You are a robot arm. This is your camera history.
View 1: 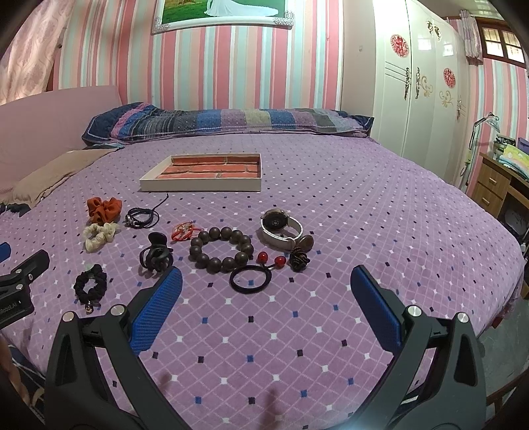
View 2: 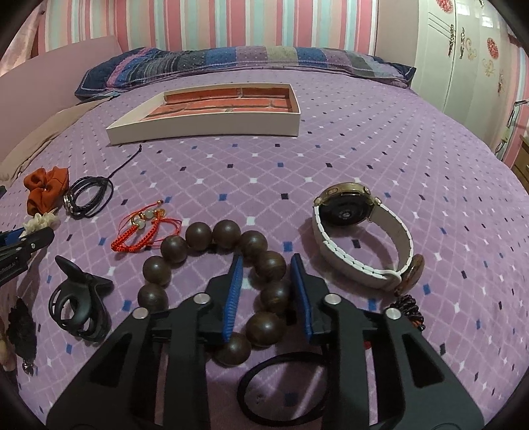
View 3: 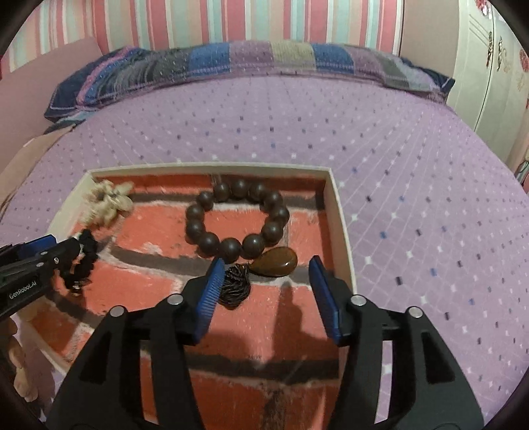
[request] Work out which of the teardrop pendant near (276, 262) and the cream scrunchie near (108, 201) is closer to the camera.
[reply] The teardrop pendant.
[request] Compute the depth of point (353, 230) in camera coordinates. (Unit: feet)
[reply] About 0.6 feet.
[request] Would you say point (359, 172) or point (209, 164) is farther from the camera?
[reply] Point (359, 172).
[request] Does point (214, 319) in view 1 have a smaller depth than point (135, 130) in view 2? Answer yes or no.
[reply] Yes.
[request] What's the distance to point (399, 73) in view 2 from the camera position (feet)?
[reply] About 3.0 feet.
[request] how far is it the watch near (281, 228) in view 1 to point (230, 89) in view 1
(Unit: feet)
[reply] About 5.8 feet.
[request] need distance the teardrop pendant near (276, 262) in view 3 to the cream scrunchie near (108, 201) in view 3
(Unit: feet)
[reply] About 0.7 feet.
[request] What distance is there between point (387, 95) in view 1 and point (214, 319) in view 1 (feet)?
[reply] About 5.9 feet.
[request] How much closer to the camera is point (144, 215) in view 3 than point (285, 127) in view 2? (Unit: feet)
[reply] 0.2 feet.
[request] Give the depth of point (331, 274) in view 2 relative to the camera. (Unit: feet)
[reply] About 0.4 feet.
